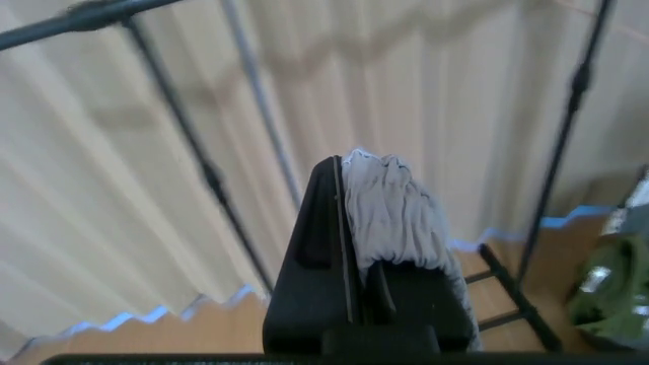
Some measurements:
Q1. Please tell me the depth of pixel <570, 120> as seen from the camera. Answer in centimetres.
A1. 69.2

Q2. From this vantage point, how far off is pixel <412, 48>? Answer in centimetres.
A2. 78.1

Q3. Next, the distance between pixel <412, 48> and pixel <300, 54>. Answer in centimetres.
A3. 26.1

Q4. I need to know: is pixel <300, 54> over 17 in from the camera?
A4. yep

